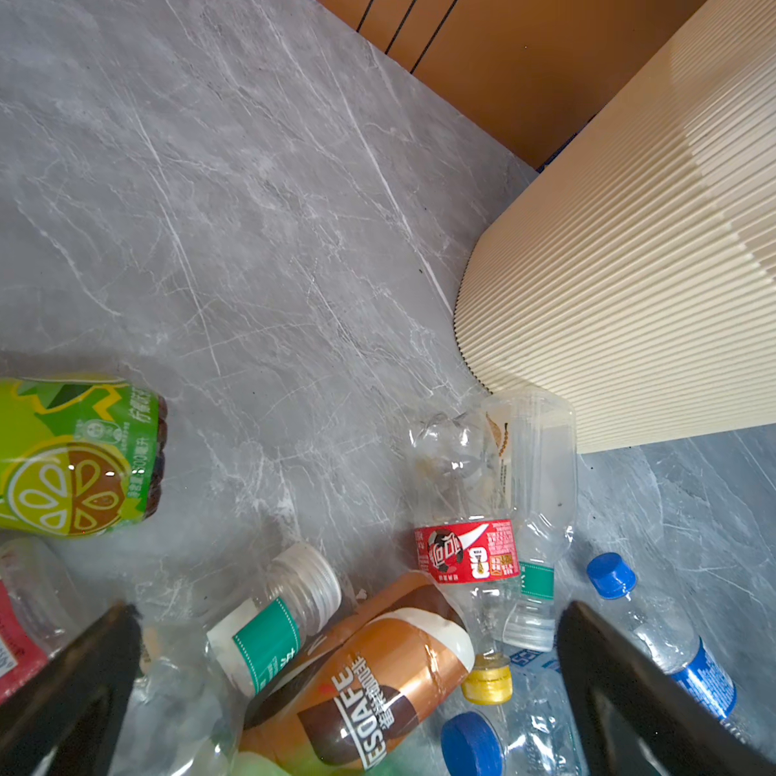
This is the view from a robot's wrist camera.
Operator: In the photo, does the cream slatted bin at <719, 269> sit to the right or to the left of the fingertips?
[A] right
[B] left
Robot: [A] right
Operator: in the photo, which way should the gripper shift sideways to get out of the way of the brown-labelled bottle at <384, 678>?
[A] left
[B] right
Robot: [A] left
Operator: Compared with the brown-labelled bottle at <384, 678>, is the cream slatted bin at <719, 269> down or up in the picture?
[A] up
[B] down
Robot: [A] up
